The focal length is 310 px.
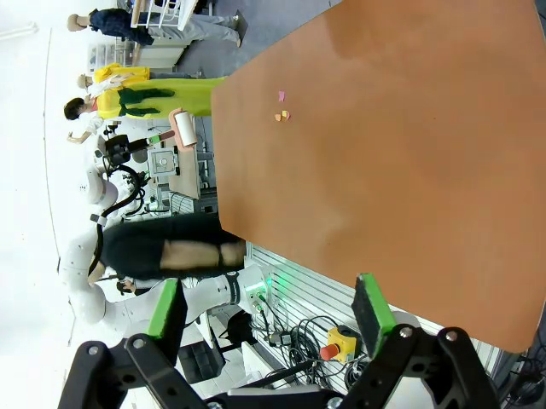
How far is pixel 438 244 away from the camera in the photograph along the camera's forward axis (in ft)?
1.421

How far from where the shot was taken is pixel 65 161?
3276mm

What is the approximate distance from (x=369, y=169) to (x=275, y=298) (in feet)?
2.429

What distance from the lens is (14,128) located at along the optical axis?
2.828 meters

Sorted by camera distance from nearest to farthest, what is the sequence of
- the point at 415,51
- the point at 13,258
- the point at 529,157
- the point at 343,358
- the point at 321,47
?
the point at 529,157 → the point at 415,51 → the point at 321,47 → the point at 343,358 → the point at 13,258

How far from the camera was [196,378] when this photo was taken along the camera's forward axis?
2751 mm

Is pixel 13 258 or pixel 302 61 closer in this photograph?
pixel 302 61

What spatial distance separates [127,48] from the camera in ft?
11.514

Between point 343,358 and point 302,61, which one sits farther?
point 343,358

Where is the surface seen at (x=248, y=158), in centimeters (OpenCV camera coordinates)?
(-8.0, -16.9, 98.5)

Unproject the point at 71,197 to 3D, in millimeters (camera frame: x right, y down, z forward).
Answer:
(-2593, -171, 3371)

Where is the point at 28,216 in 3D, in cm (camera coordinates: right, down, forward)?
(-312.0, 8.0, 305.6)

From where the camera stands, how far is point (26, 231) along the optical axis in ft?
9.993

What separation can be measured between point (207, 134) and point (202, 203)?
488mm

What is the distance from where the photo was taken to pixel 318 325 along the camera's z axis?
0.910 m

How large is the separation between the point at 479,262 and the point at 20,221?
172.83 inches

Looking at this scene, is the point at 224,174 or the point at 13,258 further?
the point at 13,258

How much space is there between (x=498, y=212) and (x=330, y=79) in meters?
0.418

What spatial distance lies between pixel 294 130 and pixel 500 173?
498mm

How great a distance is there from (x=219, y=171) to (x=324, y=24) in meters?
0.776

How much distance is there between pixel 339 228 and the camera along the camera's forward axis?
641 mm

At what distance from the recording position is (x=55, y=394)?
226.1 cm

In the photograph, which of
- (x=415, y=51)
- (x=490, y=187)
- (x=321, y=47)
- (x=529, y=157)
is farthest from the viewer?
(x=321, y=47)
